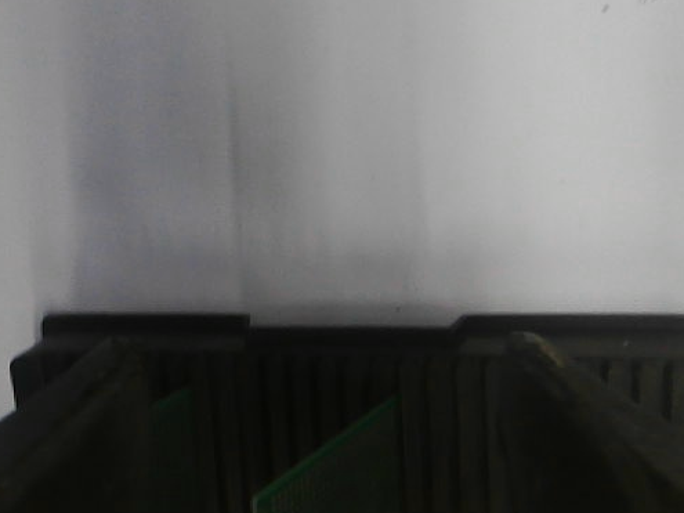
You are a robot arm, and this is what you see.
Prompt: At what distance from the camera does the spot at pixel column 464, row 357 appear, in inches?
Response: 9.2in.

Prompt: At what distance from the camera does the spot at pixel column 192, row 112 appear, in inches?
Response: 10.9in.

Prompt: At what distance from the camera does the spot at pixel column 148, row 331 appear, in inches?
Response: 11.0in.

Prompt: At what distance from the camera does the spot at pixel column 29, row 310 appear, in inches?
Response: 11.7in.

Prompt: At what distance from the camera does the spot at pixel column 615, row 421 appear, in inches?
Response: 3.4in.

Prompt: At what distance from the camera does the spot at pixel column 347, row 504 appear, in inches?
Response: 8.4in.

